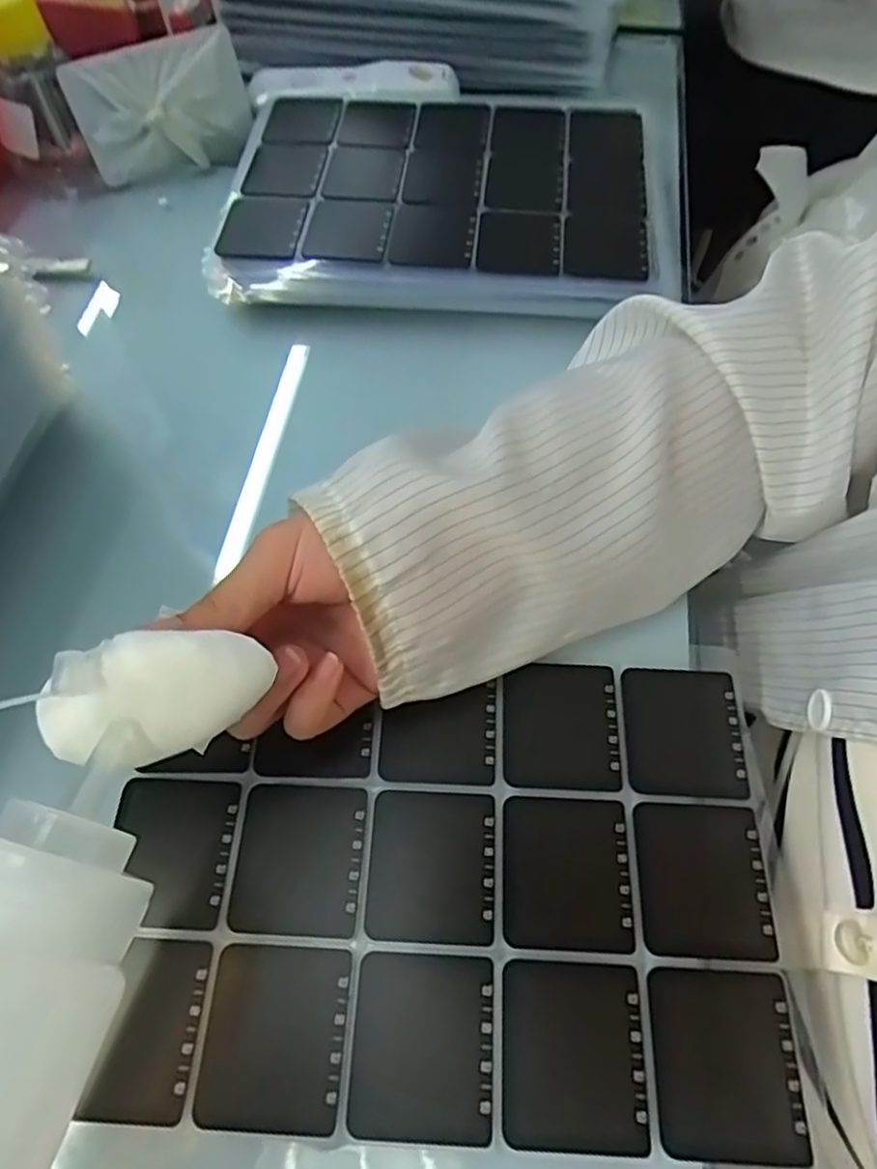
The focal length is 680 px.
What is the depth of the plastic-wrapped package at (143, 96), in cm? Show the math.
Edges: (81, 134), (246, 91)
Real size ≈ 12.0 cm
Size in the image = sqrt((246 - 81)^2 + (134 - 91)^2) = 171 px
Distance = focal length * real size / size in the image = 680 * 12.0 / 171 = 47.7 cm
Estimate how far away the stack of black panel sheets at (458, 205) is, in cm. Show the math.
Edges: (220, 226), (657, 247)
Real size ≈ 29.1 cm
Size in the image = sqrt((657 - 220)^2 + (247 - 226)^2) = 438 px
Distance = focal length * real size / size in the image = 680 * 29.1 / 438 = 45.2 cm
